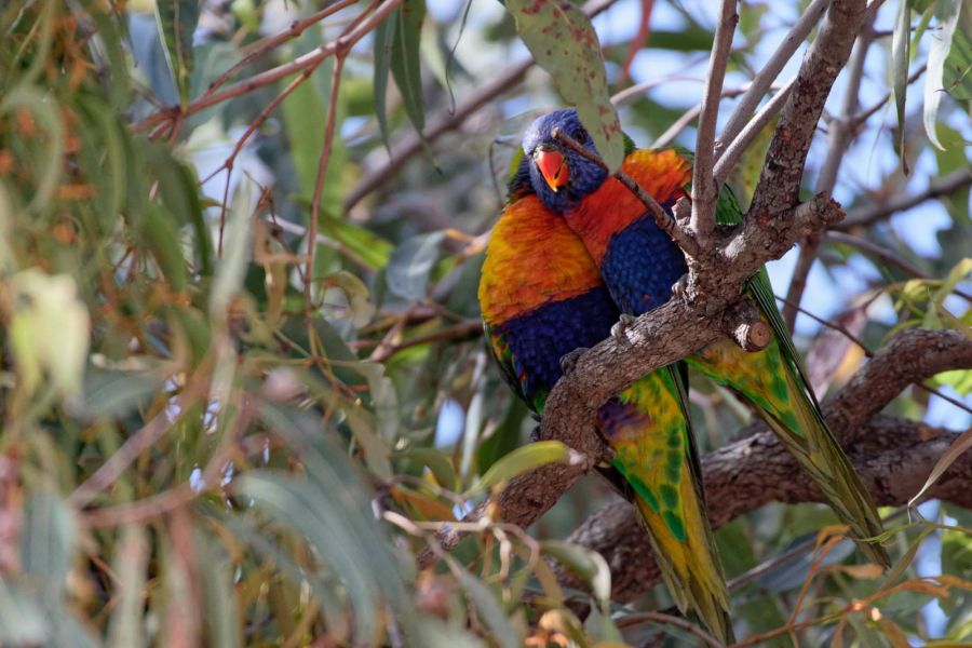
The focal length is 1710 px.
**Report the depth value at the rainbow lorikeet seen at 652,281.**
Estimated at 90.0 cm.

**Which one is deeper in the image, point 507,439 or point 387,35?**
Looks like point 507,439.

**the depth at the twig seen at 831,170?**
It's roughly 97.5 cm from the lens.

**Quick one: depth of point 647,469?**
92.5 cm from the camera.

